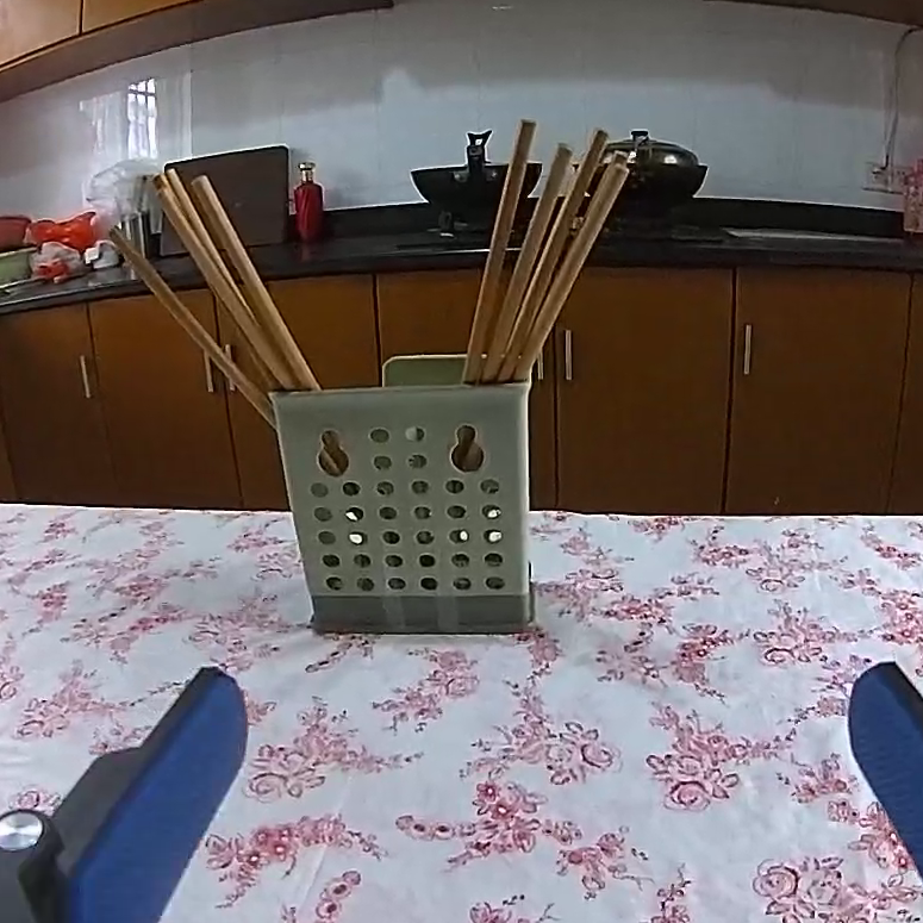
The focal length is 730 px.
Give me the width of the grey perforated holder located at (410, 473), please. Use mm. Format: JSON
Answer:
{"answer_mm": 124}
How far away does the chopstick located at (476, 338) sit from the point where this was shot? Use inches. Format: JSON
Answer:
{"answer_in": 13.2}
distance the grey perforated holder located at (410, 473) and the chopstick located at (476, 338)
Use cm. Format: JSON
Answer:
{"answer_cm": 7.6}
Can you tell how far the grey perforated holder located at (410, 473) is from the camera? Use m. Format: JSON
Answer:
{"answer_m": 0.359}
